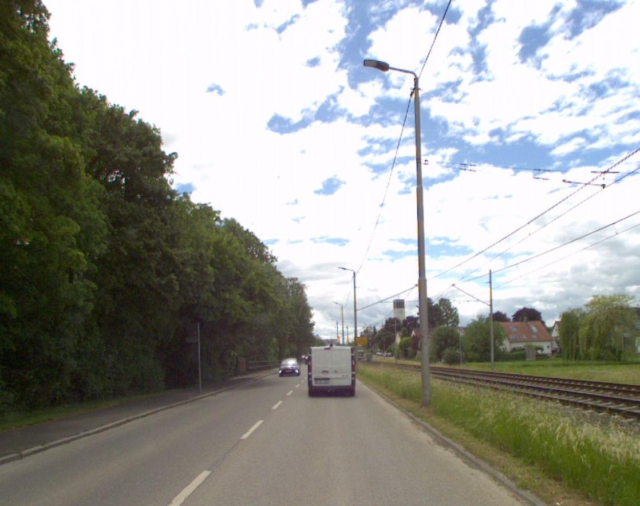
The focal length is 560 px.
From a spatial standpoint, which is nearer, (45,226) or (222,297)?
(45,226)

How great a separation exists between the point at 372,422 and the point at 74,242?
8.06 m

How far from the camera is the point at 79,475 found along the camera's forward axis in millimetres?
7448

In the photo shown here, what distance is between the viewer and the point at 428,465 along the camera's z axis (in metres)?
7.45

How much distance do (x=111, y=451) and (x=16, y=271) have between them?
23.9 feet

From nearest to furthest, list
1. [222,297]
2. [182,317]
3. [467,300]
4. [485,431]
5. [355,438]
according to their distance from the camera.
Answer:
[485,431]
[355,438]
[222,297]
[182,317]
[467,300]

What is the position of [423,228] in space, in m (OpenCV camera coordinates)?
(2.67, -0.58, 14.72)

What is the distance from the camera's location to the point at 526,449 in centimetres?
720

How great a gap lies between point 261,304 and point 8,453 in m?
24.2

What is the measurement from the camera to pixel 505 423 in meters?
7.93

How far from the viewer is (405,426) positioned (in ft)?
38.7

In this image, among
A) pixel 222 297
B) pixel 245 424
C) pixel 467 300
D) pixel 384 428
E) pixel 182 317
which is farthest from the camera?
pixel 467 300

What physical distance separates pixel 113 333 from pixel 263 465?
16267mm

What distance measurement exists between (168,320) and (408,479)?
22.4 metres

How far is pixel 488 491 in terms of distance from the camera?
6.01 meters

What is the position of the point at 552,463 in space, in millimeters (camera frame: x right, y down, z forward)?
(2837, 2520, 6447)

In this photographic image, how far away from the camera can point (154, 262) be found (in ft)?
66.8

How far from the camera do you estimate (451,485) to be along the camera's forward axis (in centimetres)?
624

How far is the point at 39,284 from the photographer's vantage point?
55.1 ft

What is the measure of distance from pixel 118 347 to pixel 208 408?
6.76 meters

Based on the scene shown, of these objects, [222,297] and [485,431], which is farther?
[222,297]

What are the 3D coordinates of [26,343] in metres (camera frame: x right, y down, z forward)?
(-8.83, 2.70, 16.46)

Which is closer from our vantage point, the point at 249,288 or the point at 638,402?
the point at 638,402
